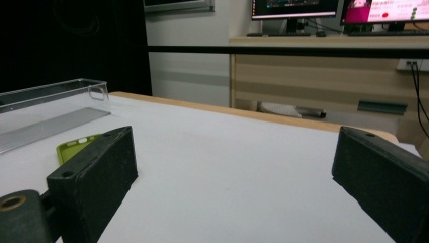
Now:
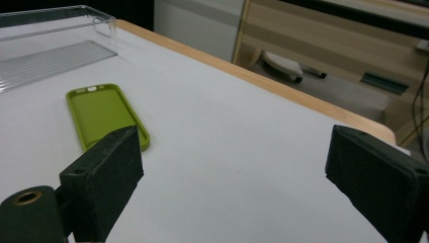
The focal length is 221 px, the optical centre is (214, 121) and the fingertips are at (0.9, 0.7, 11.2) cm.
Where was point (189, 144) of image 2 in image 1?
[178, 171]
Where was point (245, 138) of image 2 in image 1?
[236, 159]
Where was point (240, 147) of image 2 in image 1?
[231, 167]
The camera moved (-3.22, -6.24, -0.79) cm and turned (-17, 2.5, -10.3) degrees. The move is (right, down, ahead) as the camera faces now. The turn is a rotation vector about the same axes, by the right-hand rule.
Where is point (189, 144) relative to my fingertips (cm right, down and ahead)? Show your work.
Same point in image 1: (178, 171)
Lens distortion: small
With the camera's turn undone = (178, 171) rotated by (17, -2.5, 10.3) degrees = (166, 97)
Parallax in y = 97 - 144 = -47 px
Pixels from centre = 97 - 121 = -24 px
Depth = (focal length * move down - pixels from centre * move ahead) / parallax = (221 * (-6.24) - (-24) * (-0.79)) / (-47) = (-1379.04 - 18.96) / (-47) = -1398 / (-47) = 29.7 cm
Right of the camera = (x - centre x) * depth / focal length = (189 - 214) * 29.7 / 221 = -3.4 cm
Down from the camera = (y - centre y) * depth / focal length = (144 - 121) * 29.7 / 221 = 3.1 cm
Offset = (right, down, depth) - fingertips = (-3.4, 3.1, 29.7) - (0.9, 0.7, 11.2) = (-4.3, 2.4, 18.5) cm
Would the fingertips close on that exact spot? no
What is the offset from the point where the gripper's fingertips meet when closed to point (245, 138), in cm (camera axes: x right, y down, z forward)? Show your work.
Same point in image 1: (236, 159)
Lens distortion: small
With the camera's turn undone = (236, 159) rotated by (17, -2.5, 10.3) degrees = (225, 96)
Parallax in y = 96 - 138 = -42 px
Pixels from centre = 96 - 121 = -25 px
Depth = (focal length * move down - pixels from centre * move ahead) / parallax = (221 * (-6.24) - (-25) * (-0.79)) / (-42) = (-1379.04 - 19.75) / (-42) = -1398.79 / (-42) = 33.3 cm
Right of the camera = (x - centre x) * depth / focal length = (245 - 214) * 33.3 / 221 = 4.7 cm
Down from the camera = (y - centre y) * depth / focal length = (138 - 121) * 33.3 / 221 = 2.6 cm
Offset = (right, down, depth) - fingertips = (4.7, 2.6, 33.3) - (0.9, 0.7, 11.2) = (3.8, 1.9, 22.1) cm
Would the fingertips close on that exact spot? no
